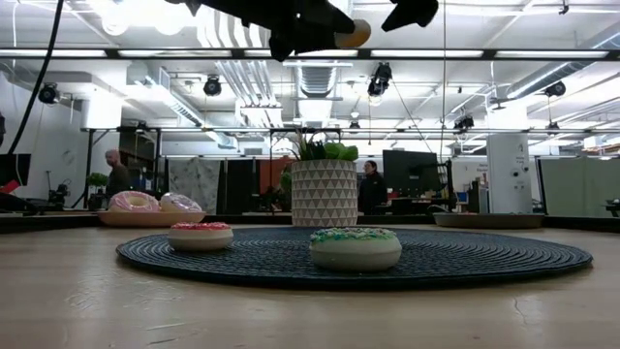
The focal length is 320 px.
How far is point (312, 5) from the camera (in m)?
0.392
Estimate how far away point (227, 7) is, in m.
0.406
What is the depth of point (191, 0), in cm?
39.0
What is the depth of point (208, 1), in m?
0.406
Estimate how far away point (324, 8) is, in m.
0.394
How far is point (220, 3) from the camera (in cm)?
40.3
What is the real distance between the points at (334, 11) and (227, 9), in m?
0.139
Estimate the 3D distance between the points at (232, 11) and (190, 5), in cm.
5.1
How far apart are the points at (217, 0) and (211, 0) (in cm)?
0.9
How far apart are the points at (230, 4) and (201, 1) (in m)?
0.042
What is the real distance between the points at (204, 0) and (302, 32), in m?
0.133
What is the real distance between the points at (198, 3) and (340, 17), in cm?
18.7
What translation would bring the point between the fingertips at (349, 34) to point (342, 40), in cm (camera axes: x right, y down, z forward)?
-0.7, 0.0, 1.7
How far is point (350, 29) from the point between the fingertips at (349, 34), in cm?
2.4
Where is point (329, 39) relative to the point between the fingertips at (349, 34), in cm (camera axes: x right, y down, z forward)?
-2.5, -0.1, 1.7
